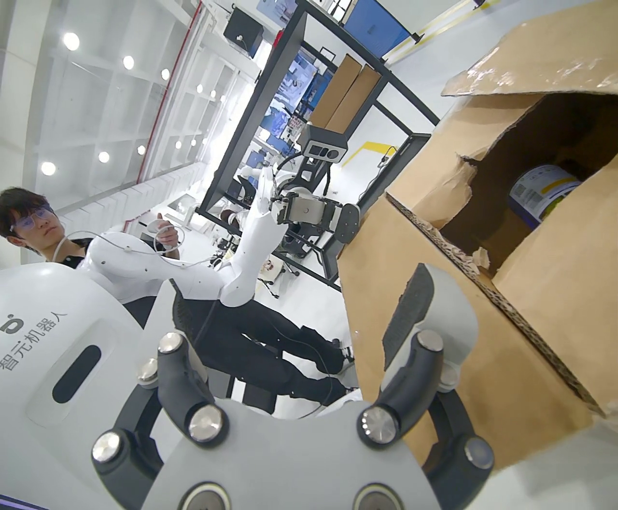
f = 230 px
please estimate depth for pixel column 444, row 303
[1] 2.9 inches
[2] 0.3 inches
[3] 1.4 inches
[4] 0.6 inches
1
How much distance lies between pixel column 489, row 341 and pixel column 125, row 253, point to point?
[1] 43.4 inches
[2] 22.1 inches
2
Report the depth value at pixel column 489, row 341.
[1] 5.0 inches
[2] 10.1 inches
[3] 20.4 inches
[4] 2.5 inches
1
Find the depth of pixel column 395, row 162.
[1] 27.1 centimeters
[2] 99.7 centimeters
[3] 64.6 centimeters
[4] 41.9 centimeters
2
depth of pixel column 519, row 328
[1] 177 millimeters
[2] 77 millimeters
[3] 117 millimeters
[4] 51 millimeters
3
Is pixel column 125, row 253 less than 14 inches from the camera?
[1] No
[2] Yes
1
